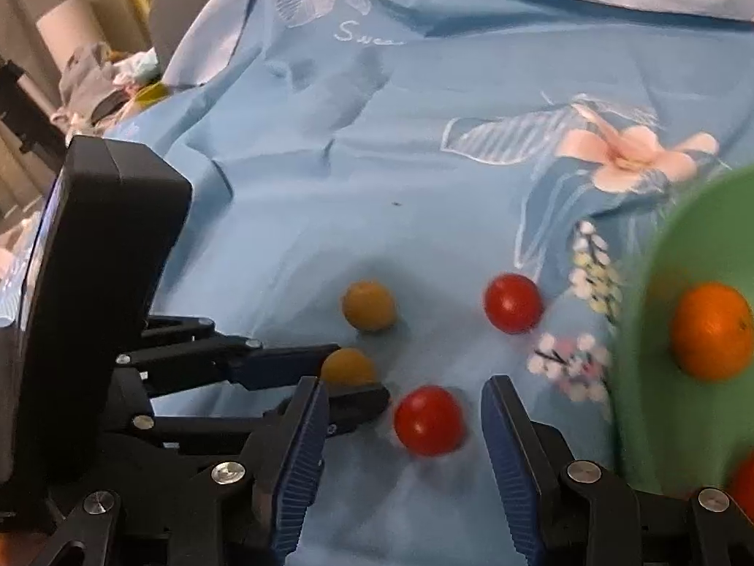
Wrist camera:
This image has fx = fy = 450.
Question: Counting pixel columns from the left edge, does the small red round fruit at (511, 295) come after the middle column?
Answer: yes

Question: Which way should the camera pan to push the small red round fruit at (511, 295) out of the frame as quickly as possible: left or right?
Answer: left

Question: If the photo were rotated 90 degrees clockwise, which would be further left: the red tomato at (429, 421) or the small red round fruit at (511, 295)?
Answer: the red tomato

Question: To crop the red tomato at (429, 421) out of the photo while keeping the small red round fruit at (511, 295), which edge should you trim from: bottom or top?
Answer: bottom

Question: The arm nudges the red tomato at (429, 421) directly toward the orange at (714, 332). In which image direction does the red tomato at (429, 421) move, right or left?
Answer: right

